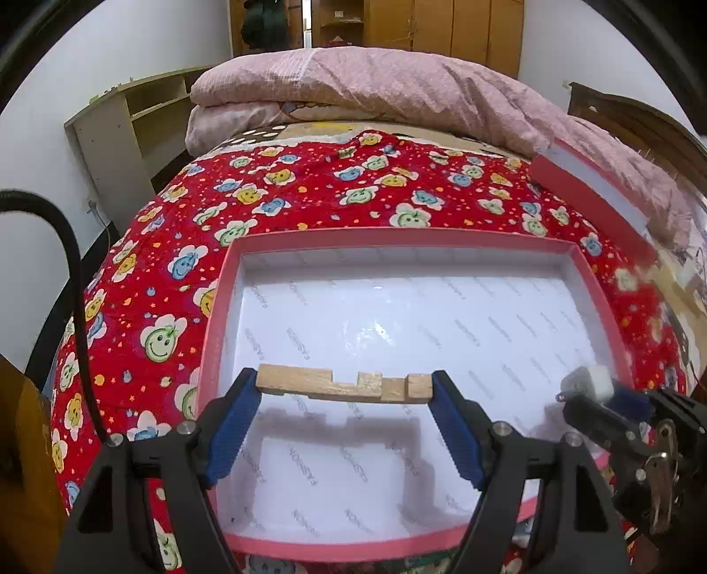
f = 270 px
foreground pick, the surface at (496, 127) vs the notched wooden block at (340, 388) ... the notched wooden block at (340, 388)
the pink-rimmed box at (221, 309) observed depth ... 5.5 in
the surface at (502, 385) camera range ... 5.6 in
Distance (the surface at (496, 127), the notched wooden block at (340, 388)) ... 27.6 in
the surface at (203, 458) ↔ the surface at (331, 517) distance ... 3.3 in
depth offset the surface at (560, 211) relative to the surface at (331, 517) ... 7.3 in
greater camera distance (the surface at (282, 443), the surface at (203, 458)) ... the surface at (282, 443)
